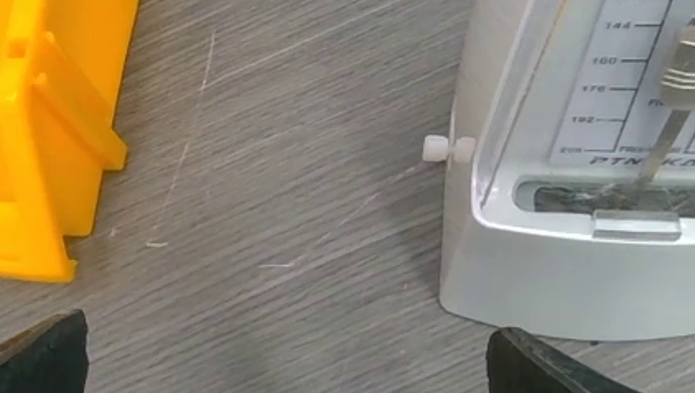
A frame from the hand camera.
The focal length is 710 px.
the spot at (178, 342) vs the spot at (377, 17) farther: spot at (377, 17)
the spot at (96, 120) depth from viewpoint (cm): 25
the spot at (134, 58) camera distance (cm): 30
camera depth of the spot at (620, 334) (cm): 23
